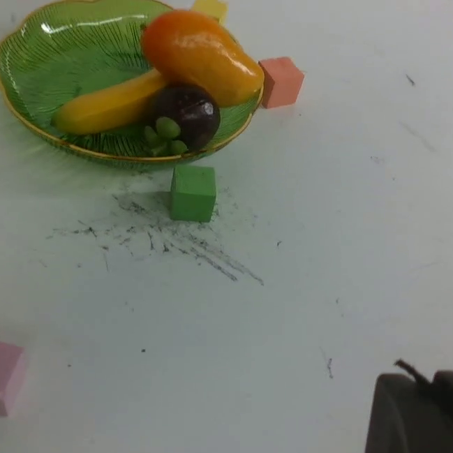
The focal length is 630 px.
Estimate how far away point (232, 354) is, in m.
0.461
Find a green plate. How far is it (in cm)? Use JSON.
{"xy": [69, 54], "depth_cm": 62.7}
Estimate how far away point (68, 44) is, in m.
0.627
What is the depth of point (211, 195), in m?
0.500
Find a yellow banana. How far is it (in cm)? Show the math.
Pixel: (109, 109)
Edges: (56, 127), (160, 90)
Apparent size = sqrt((160 - 56)^2 + (127 - 90)^2) = 110 px
Actual size: about 9.5 cm
Depth = focal length * actual size / apparent size = 630 * 9.5 / 110 = 54.4 cm
